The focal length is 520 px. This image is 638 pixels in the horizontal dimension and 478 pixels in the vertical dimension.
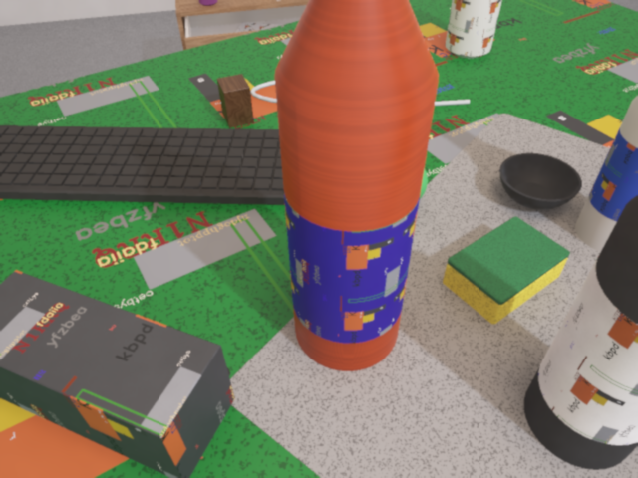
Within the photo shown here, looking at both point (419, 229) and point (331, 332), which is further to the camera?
point (419, 229)

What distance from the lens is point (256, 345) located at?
431 millimetres

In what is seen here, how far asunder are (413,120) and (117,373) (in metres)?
0.239

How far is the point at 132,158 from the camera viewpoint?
0.593m

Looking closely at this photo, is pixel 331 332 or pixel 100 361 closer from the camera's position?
pixel 100 361

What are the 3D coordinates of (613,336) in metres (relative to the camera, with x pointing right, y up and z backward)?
(0.156, -0.052, -0.274)

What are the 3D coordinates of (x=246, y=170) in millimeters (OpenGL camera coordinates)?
(-80, 76, -574)

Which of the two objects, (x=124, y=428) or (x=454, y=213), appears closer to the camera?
(x=124, y=428)

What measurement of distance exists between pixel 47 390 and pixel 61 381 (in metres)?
0.013

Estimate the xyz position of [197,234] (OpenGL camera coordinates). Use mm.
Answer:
(-124, 5, -527)

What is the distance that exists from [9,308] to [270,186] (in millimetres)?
275

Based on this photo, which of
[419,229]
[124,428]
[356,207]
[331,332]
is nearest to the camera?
[356,207]

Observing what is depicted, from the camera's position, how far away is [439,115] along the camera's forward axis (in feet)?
2.237

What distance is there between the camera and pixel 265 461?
362 millimetres

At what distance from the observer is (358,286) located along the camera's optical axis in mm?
337

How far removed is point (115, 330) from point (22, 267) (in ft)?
0.685

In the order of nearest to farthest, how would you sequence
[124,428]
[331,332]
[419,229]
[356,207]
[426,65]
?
[426,65]
[356,207]
[124,428]
[331,332]
[419,229]

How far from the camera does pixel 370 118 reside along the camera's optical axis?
0.817 feet

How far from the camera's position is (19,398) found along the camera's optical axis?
0.374m

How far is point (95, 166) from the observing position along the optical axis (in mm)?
583

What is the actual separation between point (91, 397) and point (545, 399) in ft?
0.967

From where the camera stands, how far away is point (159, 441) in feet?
1.001

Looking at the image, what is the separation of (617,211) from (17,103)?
2.477ft
